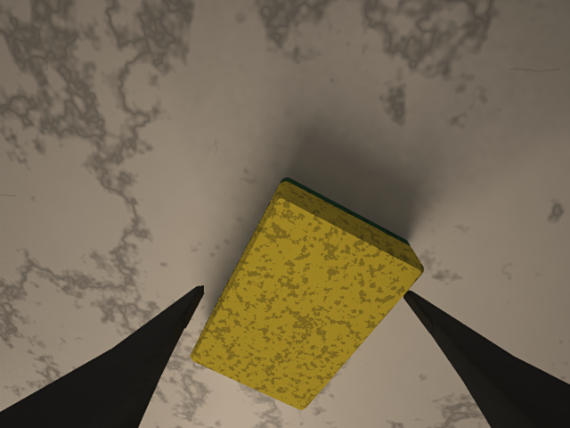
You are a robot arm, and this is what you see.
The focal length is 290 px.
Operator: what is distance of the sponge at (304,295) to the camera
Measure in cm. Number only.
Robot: 13.1
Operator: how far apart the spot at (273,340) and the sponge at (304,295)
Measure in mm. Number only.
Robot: 31
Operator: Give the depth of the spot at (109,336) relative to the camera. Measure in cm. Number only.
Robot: 19.1
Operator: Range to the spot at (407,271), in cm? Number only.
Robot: 12.1
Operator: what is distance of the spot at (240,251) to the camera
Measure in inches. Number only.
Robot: 6.2
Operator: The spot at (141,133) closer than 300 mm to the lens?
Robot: yes
